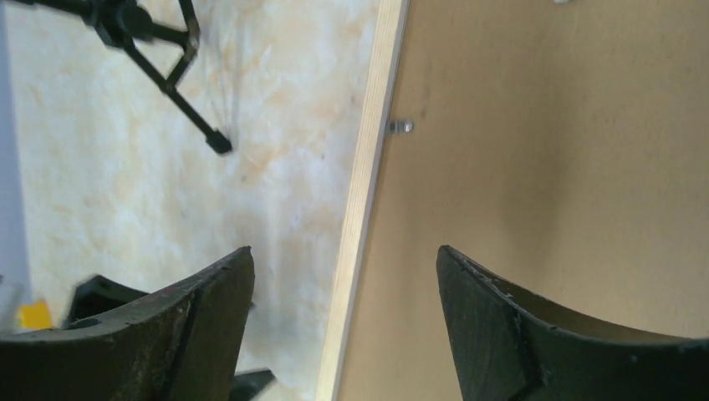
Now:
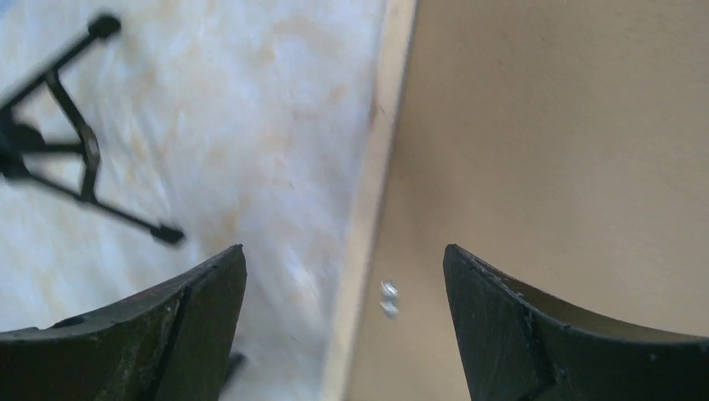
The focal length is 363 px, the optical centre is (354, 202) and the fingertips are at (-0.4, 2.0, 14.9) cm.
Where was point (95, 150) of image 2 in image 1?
[195, 43]
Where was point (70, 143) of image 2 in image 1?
[176, 28]
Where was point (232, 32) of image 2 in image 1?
out of view
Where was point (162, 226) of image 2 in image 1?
[218, 131]
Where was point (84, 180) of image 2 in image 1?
[175, 68]
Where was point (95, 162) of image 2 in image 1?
[191, 54]
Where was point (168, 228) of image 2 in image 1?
[222, 135]
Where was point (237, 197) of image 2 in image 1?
[280, 142]
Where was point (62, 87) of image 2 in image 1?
out of view
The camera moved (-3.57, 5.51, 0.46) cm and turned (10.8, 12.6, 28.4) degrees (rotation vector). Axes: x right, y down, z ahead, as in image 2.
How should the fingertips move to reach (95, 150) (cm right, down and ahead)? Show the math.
Match in image 1: (195, 43)
Lens distortion: small
Without the rotation = (195, 43) rotated by (-10.8, -12.6, -28.4) degrees = (52, 222)
Disparity in y = 222 - 150 = 72 px
Pixels from centre = 222 - 202 = 20 px
Depth = (focal length × move down - pixels from centre × move ahead) / disparity = (363 × 5.51 - 20 × 0.46) / 72 = (2000.13 - 9.2) / 72 = 1990.93 / 72 = 27.7 cm
Right of the camera ≈ -20.1 cm
Down from the camera ≈ -4.0 cm
Offset = (right, down, depth) - fingertips = (-20.1, -4.0, 27.7) - (-0.4, 2.0, 14.9) = (-19.7, -6.0, 12.8) cm
Between the fingers? no
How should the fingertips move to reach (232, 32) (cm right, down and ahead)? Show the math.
Match in image 1: out of view, so can't triangulate
Depth ≈ 24.5 cm
Right of the camera = (x - centre x) × depth / focal length = (232 - 354) × 24.5 / 363 = -8.2 cm
Down from the camera = (y - centre y) × depth / focal length = (32 - 202) × 24.5 / 363 = -11.5 cm
Offset = (right, down, depth) - fingertips = (-8.2, -11.5, 24.5) - (-0.4, 2.0, 14.9) = (-7.8, -13.5, 9.6) cm
Between the fingers? no
